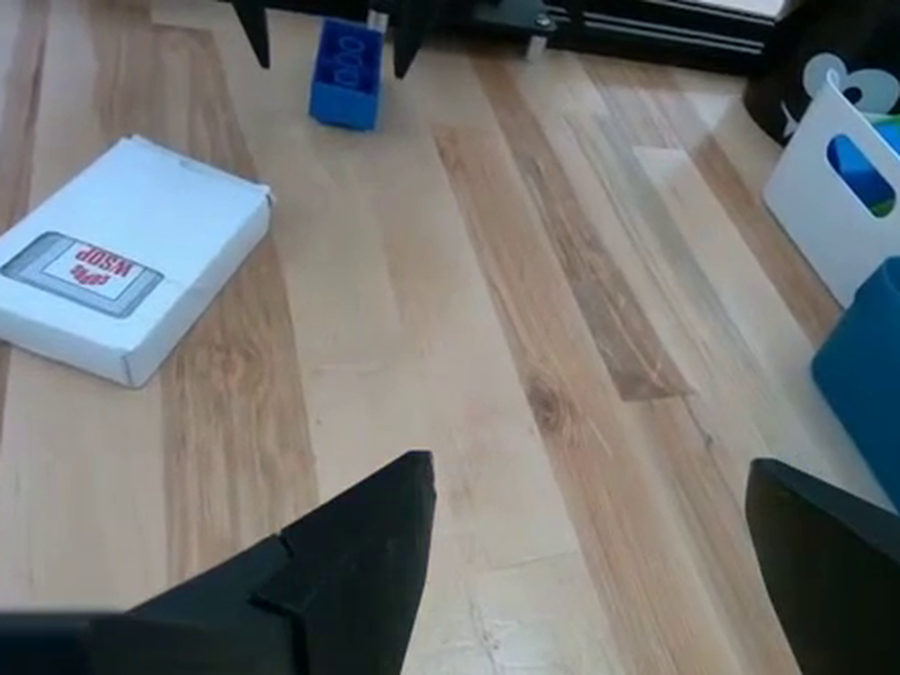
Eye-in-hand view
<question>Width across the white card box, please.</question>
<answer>The white card box has a width of 6.6 cm.</answer>
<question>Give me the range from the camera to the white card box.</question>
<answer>The white card box sits 22.9 cm from the camera.</answer>
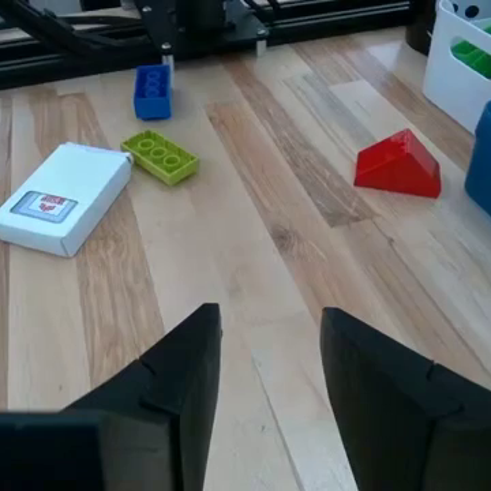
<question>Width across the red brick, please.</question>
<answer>The red brick has a width of 6.1 cm.</answer>
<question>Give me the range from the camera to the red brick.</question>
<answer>The red brick sits 32.8 cm from the camera.</answer>
